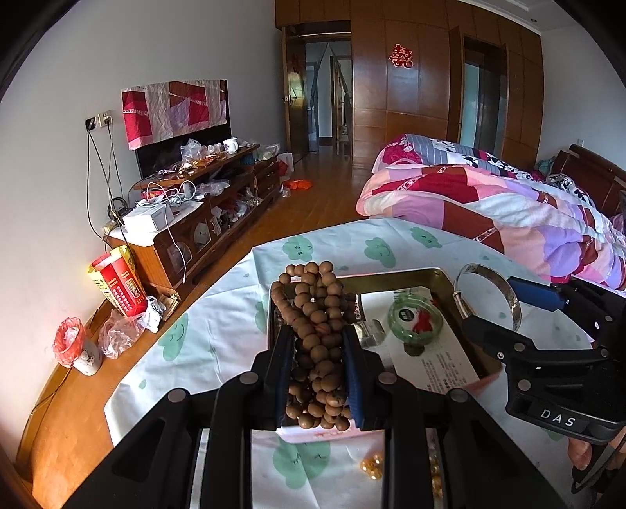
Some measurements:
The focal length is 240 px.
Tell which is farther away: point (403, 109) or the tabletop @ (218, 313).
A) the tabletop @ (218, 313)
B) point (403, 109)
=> B
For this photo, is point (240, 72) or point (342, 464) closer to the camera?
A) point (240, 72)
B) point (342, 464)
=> B
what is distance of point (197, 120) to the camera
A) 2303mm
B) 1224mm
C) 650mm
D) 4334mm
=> B
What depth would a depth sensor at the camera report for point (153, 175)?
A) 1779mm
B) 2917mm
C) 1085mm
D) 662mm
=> C
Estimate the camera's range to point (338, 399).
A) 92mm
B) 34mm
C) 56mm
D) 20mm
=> A
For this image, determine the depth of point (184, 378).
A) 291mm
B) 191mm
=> B
